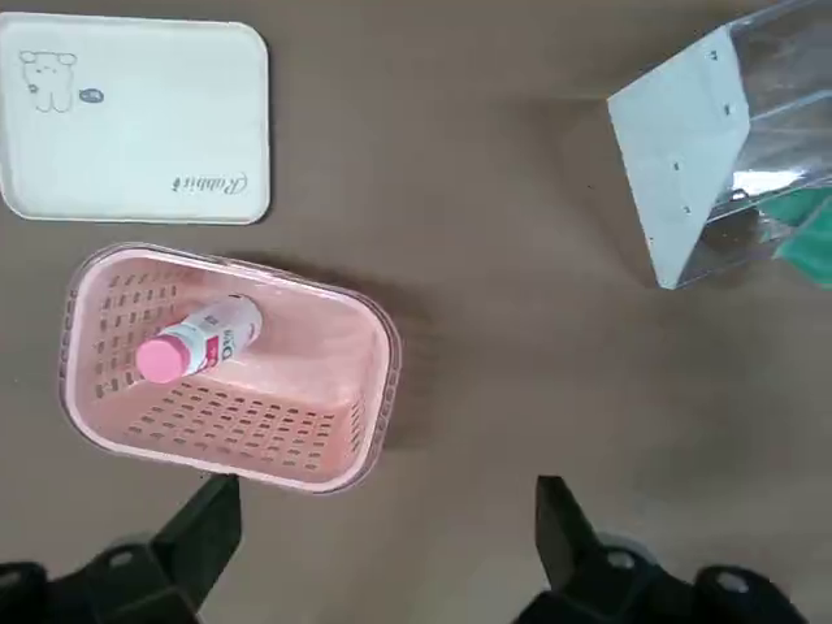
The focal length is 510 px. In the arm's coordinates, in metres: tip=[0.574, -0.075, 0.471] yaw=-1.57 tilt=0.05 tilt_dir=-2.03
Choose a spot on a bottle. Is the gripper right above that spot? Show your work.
Bottle: pixel (189, 347)
Where the gripper would land: (401, 303)
Gap right in the picture: about -0.181 m
Gap up in the picture: about -0.014 m
Picture right, in the arm's axes = (cos(yaw), sin(yaw)) = (cos(-1.57), sin(-1.57)) = (0.001, -1.000)
Picture up, in the arm's axes = (-sin(yaw), cos(yaw)) = (1.000, 0.001)
Move = gap right * picture right + gap up * picture up = -0.181 * (0.001, -1.000) + (-0.014) * (1.000, 0.001) = (-0.014, 0.181) m
Goal = tip + move = (0.574, -0.075) + (-0.014, 0.181) = (0.560, 0.106) m
Length of the move = sqrt((-0.014)^2 + 0.181^2) = 0.182 m
Lined up (within 0.02 m)? 0.182 >= 0.02, so no
